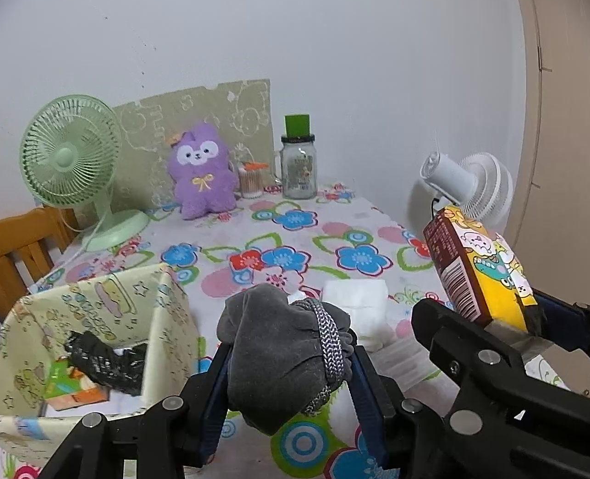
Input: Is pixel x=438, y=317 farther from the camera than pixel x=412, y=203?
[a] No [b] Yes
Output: [a]
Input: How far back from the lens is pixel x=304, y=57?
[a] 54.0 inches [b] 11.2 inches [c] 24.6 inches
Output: [c]
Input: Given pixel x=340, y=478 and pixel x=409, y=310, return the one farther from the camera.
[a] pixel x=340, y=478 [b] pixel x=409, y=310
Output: [b]
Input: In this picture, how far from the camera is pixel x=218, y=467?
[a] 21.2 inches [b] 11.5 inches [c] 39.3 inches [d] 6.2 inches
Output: [d]
